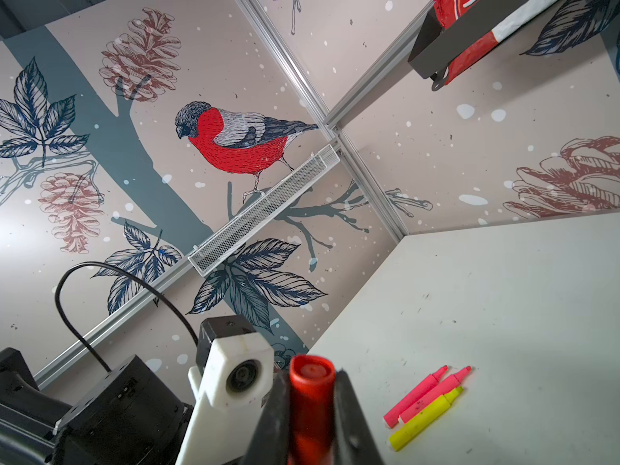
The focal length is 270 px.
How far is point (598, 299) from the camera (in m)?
0.340
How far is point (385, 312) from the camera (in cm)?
60.9
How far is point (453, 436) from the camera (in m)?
0.326
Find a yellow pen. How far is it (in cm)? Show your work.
Position in the image: (440, 405)
Edges: (391, 446), (461, 387)
Apparent size = sqrt((461 - 391)^2 + (446 - 387)^2) = 92 px
Real size: about 11.9 cm
Distance = focal length * real size / apparent size = 270 * 11.9 / 92 = 34.9 cm
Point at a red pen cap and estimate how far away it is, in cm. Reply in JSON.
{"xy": [311, 371], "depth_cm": 8.4}
